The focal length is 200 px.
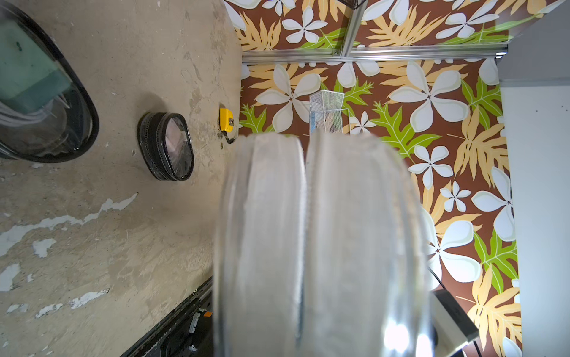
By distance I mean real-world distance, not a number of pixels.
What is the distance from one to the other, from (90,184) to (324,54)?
31.20 inches

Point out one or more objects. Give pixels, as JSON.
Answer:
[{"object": "clear pouch", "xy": [308, 247]}]

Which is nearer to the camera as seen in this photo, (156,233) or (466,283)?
(156,233)

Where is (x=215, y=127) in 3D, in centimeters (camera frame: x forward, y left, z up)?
(52.6, 17.9, 12.0)

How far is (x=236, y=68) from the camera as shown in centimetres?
68.1

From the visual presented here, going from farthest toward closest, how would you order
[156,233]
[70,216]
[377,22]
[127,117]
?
1. [377,22]
2. [156,233]
3. [127,117]
4. [70,216]

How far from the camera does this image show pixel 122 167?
25.6cm

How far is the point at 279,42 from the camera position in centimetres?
73.6

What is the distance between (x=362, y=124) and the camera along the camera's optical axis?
2.427 feet

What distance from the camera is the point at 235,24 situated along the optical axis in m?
0.660

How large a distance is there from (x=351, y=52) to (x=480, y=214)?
2.265ft

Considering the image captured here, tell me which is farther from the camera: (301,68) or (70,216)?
(301,68)

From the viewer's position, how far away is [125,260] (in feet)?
0.870

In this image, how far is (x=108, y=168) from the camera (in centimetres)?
23.8

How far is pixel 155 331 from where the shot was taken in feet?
1.064

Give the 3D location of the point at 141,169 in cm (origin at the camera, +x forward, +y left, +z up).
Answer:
(28.7, 20.4, 1.0)

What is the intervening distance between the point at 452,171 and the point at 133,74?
0.901 meters

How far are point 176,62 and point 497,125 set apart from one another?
3.292 ft
